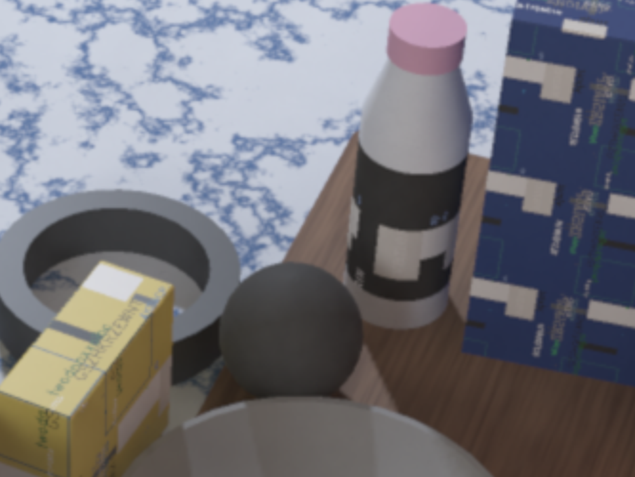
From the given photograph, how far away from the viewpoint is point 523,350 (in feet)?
3.235

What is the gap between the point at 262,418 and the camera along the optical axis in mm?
928

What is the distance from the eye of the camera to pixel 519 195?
36.95 inches

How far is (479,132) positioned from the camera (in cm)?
111.3

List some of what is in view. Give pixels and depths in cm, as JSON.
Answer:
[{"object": "bottle", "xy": [410, 170], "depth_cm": 95.1}]

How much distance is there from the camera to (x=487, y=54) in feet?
3.812

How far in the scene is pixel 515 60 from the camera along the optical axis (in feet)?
2.955
